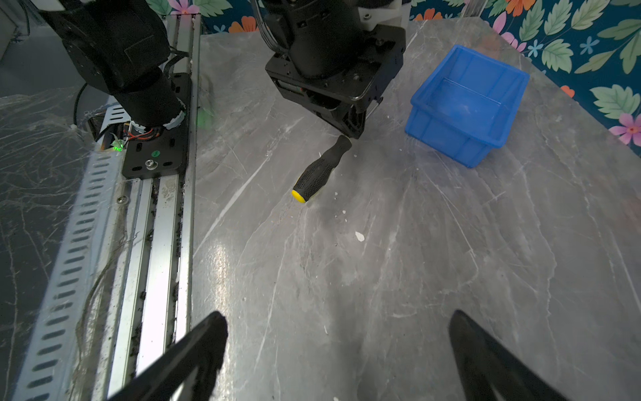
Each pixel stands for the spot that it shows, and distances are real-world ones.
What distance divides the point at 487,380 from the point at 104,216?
37.0 cm

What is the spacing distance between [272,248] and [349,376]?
0.464ft

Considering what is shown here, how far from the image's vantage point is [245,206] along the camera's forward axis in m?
0.287

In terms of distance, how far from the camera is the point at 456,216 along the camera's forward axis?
0.985 feet

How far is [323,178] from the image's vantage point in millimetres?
244

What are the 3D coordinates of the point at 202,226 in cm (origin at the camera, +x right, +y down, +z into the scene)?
(-15.6, 3.7, 26.9)

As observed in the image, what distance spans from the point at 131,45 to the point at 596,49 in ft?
2.465

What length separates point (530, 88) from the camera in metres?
0.466

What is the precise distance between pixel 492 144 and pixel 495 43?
45.8cm

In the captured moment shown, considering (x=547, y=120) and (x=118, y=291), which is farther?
(x=547, y=120)

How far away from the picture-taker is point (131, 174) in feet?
0.930

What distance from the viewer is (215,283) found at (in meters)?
0.239

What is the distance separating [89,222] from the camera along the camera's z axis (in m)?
0.258

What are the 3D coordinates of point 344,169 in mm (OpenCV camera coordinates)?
(18, -32, 327)

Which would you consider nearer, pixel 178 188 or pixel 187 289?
pixel 187 289

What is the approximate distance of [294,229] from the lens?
0.275 metres

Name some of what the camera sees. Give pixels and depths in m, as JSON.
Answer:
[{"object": "bin", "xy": [447, 135], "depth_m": 0.322}, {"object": "counter", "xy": [381, 277], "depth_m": 0.253}]

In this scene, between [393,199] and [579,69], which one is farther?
[579,69]
